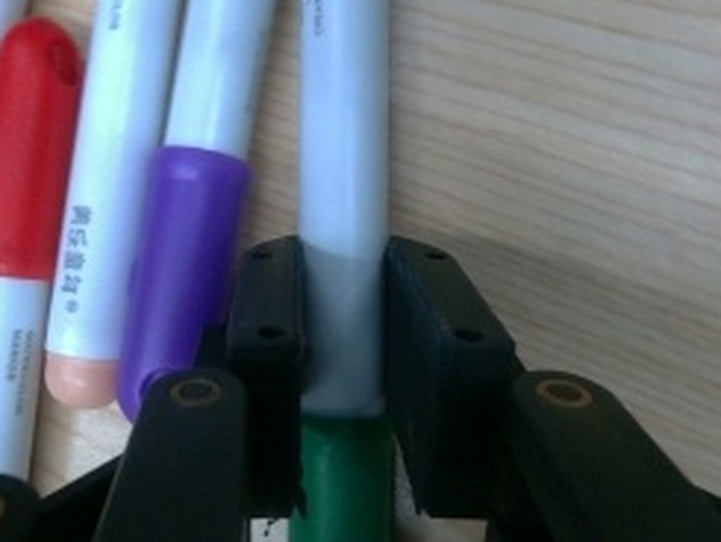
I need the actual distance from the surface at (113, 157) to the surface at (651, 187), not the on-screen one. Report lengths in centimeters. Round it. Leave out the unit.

9

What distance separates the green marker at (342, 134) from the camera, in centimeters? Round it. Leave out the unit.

9

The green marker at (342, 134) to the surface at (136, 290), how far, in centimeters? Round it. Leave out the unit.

4

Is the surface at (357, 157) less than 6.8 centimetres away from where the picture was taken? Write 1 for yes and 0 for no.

0

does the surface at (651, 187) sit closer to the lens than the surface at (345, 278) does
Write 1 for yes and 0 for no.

0

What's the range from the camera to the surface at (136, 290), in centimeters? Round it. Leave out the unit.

10

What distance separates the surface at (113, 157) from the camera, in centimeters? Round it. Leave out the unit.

10

